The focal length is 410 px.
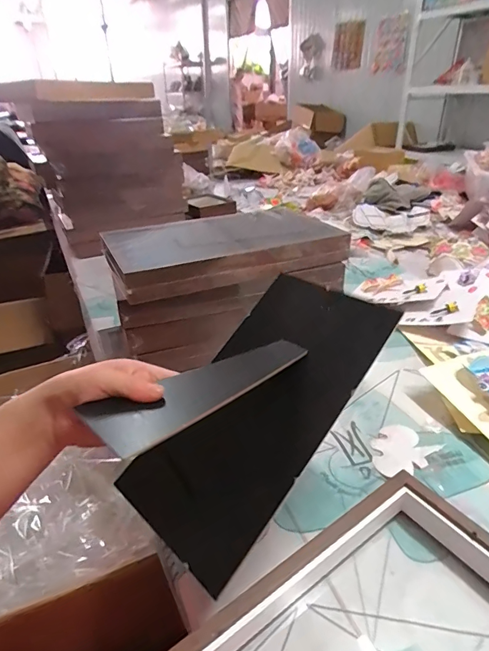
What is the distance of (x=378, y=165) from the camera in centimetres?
227.5

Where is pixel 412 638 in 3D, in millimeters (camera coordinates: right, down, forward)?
(146, 272, 358)

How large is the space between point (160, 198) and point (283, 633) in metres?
1.253

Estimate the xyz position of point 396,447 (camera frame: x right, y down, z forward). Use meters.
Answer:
(0.203, 0.163, 0.550)

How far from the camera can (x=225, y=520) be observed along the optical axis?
0.374 metres

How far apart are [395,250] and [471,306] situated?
1.580ft

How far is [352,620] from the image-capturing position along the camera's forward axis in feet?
1.212

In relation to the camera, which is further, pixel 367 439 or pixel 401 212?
pixel 401 212

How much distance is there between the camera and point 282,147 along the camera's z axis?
2.285m

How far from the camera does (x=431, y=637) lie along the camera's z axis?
35.8 cm

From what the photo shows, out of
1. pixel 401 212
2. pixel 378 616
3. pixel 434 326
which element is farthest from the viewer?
pixel 401 212

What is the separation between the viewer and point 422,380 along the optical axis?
2.252 feet

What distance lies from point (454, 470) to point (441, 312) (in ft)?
1.177

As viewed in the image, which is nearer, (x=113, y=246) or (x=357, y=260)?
(x=113, y=246)

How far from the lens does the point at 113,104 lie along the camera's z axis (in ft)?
3.745

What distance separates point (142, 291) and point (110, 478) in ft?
1.006

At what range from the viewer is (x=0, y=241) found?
179.2 centimetres

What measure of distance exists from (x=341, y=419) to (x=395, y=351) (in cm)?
21.7

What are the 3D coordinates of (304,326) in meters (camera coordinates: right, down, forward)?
(0.068, 0.001, 0.467)

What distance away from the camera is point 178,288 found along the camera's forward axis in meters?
0.558

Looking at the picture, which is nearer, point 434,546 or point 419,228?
point 434,546

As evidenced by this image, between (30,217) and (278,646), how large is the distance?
6.998 feet

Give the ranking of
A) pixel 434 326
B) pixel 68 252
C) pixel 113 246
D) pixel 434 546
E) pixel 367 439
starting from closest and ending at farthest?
pixel 434 546
pixel 367 439
pixel 113 246
pixel 434 326
pixel 68 252
